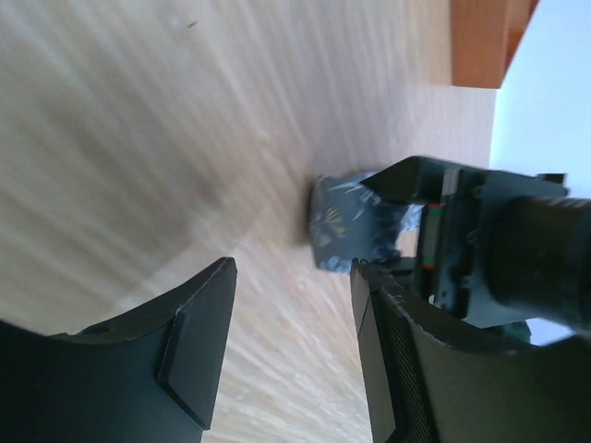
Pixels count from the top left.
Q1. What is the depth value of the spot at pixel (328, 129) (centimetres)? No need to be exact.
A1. The spot at pixel (328, 129) appears at a camera distance of 22 centimetres.

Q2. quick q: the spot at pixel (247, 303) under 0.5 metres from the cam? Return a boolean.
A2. True

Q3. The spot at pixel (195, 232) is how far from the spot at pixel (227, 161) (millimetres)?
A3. distance from the spot at pixel (227, 161) to the spot at pixel (195, 232) is roughly 34 millimetres

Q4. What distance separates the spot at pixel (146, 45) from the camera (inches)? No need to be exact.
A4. From the viewpoint of this photo, the spot at pixel (146, 45) is 5 inches away.

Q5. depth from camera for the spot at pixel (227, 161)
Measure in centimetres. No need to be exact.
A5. The camera sees the spot at pixel (227, 161) at a depth of 16 centimetres.

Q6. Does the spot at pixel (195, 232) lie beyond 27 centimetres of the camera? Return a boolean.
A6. False

